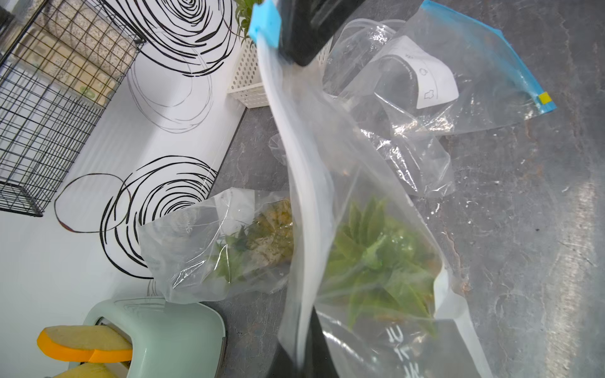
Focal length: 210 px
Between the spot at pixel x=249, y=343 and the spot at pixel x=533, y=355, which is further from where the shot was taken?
the spot at pixel x=249, y=343
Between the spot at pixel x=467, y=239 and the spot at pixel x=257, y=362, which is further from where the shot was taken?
the spot at pixel x=257, y=362
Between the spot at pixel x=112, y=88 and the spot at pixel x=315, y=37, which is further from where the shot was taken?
the spot at pixel x=112, y=88
